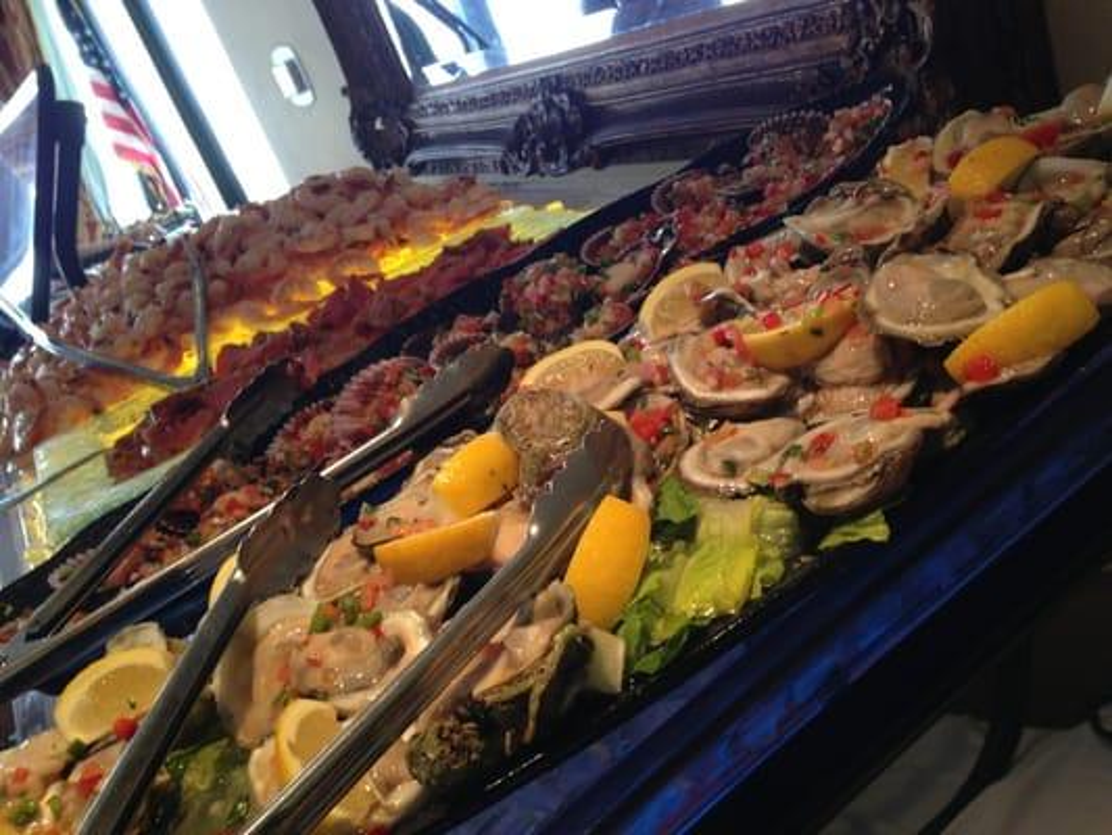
> What is the longest dimension of the lemon slice at (1027, 330)?
A. 3.1 centimeters
B. 2.1 centimeters
C. 4.6 centimeters
D. 6.9 centimeters
D
> What is the distance between the camera and the oyster shell at (854, 460)?
A. 63.6 centimeters
B. 136.8 centimeters
A
> distance camera the lemon slice at (1027, 330)
A. 136.9 centimeters
B. 65.8 centimeters
B
> How big is the oyster shell at (854, 460) along its longest side?
A. 12.1 centimeters
B. 19.7 centimeters
C. 7.4 centimeters
D. 32.1 centimeters
C
